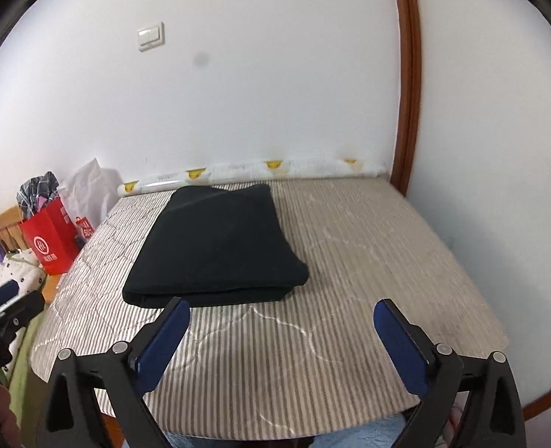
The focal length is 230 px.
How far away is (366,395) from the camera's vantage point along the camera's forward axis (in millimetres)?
205

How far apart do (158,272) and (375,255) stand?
0.382m

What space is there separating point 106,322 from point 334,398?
0.378 meters

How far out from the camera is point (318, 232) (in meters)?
0.471

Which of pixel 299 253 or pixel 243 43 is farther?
pixel 243 43

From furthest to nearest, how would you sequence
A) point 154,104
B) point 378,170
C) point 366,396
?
point 378,170
point 154,104
point 366,396

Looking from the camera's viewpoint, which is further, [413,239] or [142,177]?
[142,177]

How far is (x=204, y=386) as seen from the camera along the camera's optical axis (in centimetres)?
22.5

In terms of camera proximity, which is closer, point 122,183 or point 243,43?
point 243,43

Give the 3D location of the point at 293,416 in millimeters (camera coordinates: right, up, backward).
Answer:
(19, -221, -194)

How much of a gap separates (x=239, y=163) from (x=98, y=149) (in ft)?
1.742

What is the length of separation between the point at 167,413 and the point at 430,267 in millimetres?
503

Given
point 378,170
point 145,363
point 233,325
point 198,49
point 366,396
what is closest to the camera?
point 145,363

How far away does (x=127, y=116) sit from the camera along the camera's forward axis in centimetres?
56.4

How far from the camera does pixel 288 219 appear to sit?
512 millimetres

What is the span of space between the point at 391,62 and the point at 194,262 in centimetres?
78.8

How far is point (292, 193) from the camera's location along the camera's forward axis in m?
0.609

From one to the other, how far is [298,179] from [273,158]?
0.106 m

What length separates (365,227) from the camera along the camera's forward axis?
48.2cm

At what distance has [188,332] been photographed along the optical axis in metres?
0.290

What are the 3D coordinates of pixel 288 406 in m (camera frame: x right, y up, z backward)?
(0.013, -0.213, -0.205)

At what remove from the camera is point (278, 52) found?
0.520 meters

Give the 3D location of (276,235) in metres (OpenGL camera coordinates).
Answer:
(0.002, -0.019, -0.381)
